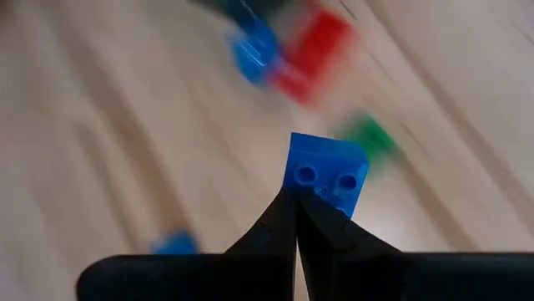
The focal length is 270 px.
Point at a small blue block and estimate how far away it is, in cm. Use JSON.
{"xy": [326, 174], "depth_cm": 10.4}
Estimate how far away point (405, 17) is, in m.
0.182
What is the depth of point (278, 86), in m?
0.217
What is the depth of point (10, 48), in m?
0.343
